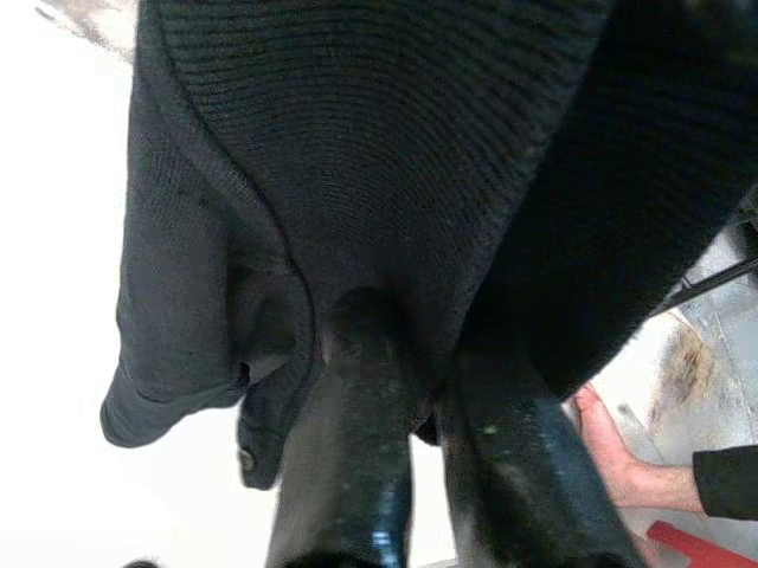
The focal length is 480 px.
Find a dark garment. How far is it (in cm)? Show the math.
Location: (725, 472)
Edges: (725, 450), (725, 516)
Apparent span = 516 - 450 = 66 px
Physical span ≈ 9.9 cm
Depth = focal length × physical span / apparent span = 480 × 9.9 / 66 = 72.0 cm
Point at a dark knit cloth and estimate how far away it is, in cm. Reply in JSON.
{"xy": [506, 206], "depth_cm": 5.4}
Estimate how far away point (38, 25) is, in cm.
68.4
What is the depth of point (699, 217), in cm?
6.0
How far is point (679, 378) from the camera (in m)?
0.94
